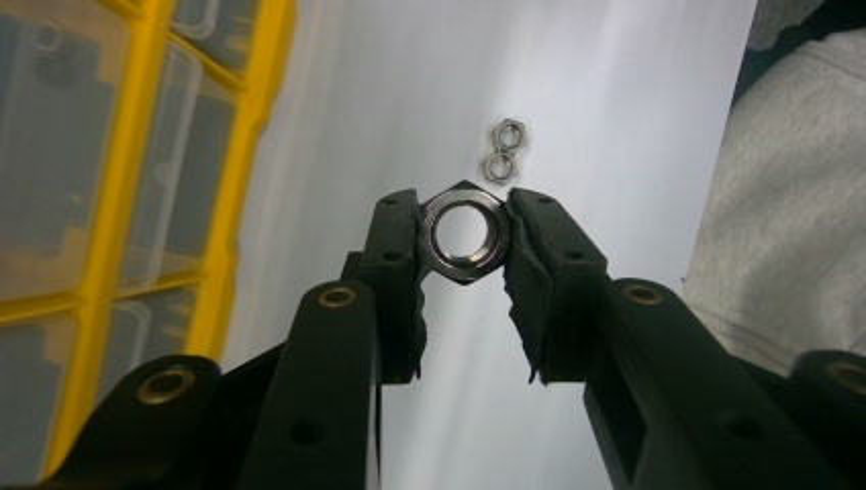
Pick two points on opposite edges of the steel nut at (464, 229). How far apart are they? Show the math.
Real span ≈ 2.7 cm
Edge pixels: (464, 182), (464, 284)
Span in pixels = 284 − 182 = 102 px
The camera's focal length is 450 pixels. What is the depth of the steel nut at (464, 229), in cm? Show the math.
Distance from the camera = focal length × real span / span in pixels = 450 × 2.7 / 102 = 11.9 cm
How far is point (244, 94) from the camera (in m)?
0.276
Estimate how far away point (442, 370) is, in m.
0.308
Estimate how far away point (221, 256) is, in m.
0.285
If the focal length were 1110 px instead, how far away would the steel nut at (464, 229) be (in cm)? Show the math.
Distance from the camera = focal length × real span / span in pixels = 1110 × 2.7 / 102 = 29.4 cm
